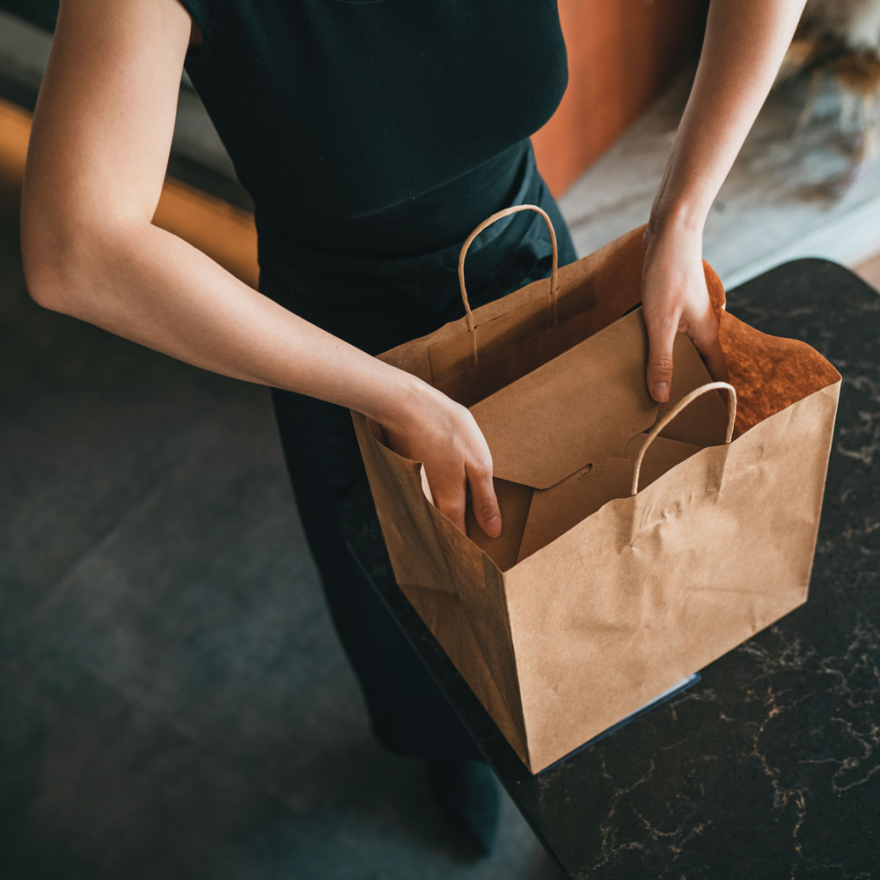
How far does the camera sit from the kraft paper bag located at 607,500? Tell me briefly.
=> 1076 mm.
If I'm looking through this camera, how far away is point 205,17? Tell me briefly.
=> Estimated at 1015 mm.
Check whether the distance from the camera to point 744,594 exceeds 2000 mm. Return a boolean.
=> false
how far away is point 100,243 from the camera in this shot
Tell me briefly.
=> Looks like 951 mm.
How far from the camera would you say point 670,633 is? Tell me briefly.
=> The depth is 1100 mm.
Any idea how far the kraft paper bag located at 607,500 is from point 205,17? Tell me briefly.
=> Roughly 503 mm.
